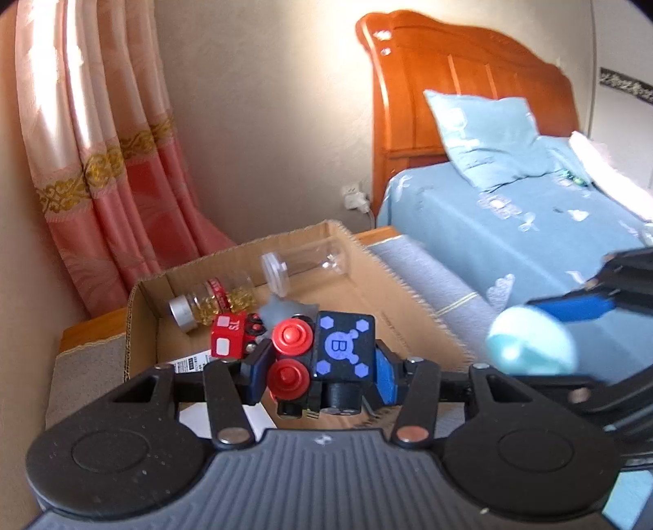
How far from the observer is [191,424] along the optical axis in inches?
7.18

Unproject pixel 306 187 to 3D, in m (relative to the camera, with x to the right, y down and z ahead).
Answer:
(-0.063, -0.326, 1.125)

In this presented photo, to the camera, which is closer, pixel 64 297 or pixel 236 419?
pixel 236 419

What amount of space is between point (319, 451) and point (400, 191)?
3.302 ft

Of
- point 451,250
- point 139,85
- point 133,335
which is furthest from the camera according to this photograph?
point 451,250

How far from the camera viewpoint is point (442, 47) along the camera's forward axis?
87.9cm

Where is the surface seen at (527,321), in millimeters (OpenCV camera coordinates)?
(107, 25, 132)

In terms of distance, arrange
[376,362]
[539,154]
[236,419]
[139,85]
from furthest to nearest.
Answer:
[539,154]
[139,85]
[376,362]
[236,419]

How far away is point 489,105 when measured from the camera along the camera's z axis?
0.963m

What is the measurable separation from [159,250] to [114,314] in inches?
12.03

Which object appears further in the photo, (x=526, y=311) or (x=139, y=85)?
(x=139, y=85)

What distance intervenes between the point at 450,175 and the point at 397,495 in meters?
1.095

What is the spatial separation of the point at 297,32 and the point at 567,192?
1.178 m

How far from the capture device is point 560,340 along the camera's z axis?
0.120 metres

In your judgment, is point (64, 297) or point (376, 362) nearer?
point (376, 362)

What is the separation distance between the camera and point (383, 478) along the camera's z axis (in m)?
0.047

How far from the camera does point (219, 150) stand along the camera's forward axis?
0.909m

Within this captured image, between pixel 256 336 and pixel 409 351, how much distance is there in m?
0.143

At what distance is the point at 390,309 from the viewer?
0.958ft

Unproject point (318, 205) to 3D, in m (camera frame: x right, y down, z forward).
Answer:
(-0.019, -0.272, 1.190)

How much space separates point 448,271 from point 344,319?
0.308 m

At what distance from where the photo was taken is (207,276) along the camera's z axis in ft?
1.090

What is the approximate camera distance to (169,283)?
1.035 feet
